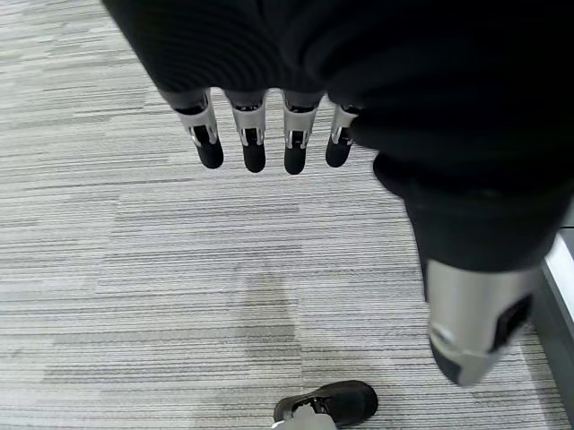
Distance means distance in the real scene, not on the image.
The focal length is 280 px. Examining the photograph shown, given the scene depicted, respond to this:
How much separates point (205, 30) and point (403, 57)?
4.2 centimetres

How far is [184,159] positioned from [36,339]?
534mm

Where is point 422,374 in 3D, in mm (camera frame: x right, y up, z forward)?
(250, -282, 546)

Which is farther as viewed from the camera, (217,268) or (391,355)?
(217,268)

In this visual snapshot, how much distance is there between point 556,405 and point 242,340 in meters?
0.593

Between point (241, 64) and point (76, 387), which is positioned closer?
point (241, 64)

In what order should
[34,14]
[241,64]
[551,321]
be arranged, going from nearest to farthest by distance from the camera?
[241,64]
[551,321]
[34,14]

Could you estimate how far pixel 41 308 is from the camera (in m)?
0.603

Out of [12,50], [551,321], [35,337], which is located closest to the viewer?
[551,321]

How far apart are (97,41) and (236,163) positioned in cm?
88.5

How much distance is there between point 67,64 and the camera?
1039mm

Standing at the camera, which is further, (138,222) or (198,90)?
(138,222)

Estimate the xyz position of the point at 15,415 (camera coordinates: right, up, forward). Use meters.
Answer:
(-0.515, -0.345, 0.507)

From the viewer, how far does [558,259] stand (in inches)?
19.21

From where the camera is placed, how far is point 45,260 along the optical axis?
657 millimetres

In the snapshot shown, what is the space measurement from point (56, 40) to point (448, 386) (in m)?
1.737

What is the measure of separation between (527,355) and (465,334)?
692 mm

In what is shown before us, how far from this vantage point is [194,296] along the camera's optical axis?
0.617 meters

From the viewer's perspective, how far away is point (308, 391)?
0.532 metres

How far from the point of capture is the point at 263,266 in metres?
0.649

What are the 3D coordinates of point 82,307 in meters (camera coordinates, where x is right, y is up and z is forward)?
(-0.454, -0.168, 0.604)

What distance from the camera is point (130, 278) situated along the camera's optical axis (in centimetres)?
63.7

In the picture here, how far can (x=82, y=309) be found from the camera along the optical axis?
1.979ft
